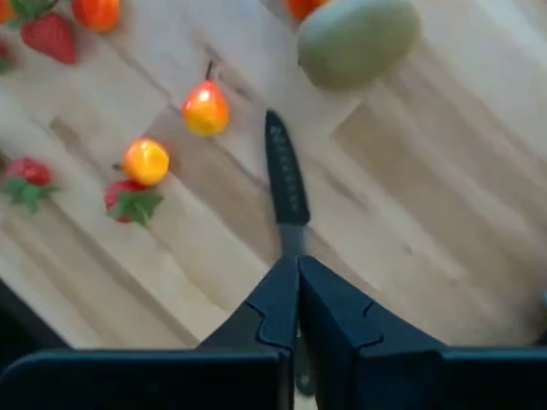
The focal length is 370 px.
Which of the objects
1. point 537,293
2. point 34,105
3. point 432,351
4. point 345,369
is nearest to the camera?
point 432,351

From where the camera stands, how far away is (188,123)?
0.246m

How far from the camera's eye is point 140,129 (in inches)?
10.75

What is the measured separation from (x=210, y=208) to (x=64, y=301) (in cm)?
16.1

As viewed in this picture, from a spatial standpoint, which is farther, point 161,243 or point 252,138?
point 161,243

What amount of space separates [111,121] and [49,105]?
53mm

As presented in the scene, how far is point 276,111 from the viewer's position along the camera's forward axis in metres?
0.256

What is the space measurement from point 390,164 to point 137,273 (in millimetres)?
213

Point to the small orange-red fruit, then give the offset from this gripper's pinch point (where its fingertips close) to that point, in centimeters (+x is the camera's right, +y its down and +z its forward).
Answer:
[204, 111], offset (-5.3, -8.0, 13.0)

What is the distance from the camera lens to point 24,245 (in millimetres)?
310

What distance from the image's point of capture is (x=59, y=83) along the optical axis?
0.276 meters

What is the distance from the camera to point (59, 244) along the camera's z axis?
0.304m

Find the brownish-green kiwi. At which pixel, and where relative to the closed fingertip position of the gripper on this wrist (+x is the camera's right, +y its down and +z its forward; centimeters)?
[357,41], offset (3.5, -10.5, 8.5)

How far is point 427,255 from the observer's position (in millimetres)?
262

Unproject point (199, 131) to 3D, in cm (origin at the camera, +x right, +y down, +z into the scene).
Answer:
(-5.0, -5.0, 24.9)

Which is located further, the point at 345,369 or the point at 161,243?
the point at 161,243

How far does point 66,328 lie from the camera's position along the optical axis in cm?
32.3

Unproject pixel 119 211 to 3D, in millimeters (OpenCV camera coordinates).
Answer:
(-107, 4, 253)

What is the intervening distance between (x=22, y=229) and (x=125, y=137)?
5.05 inches
